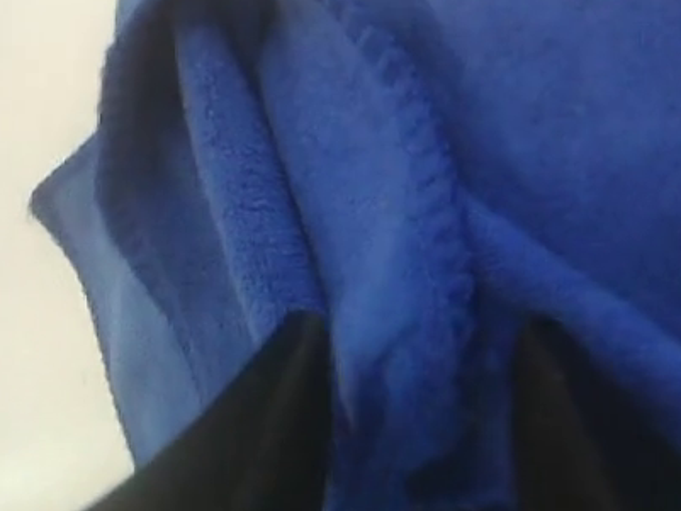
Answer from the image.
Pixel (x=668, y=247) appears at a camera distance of 10.8 cm.
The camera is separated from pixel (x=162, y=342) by 24.6 cm.
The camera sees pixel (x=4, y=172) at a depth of 36.0 cm.
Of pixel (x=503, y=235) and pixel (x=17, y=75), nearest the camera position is pixel (x=503, y=235).
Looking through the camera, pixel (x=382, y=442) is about 13.2 cm away.
